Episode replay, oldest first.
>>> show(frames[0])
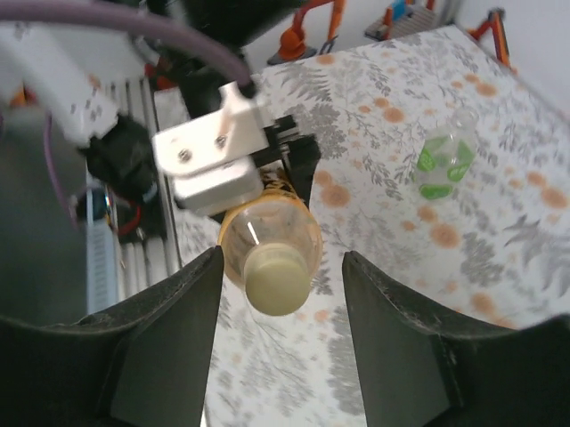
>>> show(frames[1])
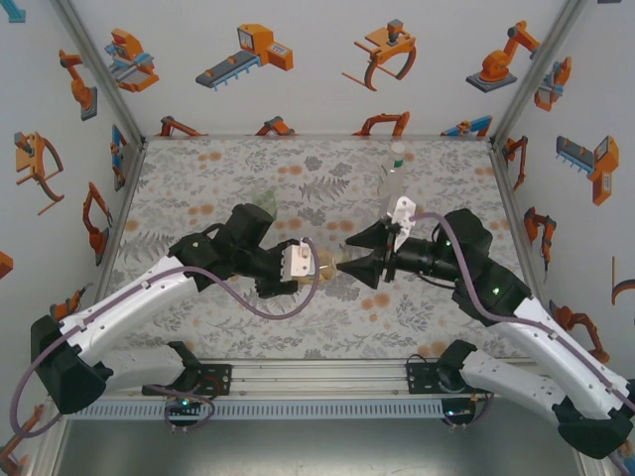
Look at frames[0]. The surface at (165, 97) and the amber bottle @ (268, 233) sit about 63.4 cm from each other.
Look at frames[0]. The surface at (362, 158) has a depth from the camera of 60.2 cm.
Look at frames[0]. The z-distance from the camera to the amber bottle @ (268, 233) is 18.5 cm.
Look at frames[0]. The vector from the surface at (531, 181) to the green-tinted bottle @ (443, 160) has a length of 21.5 cm.
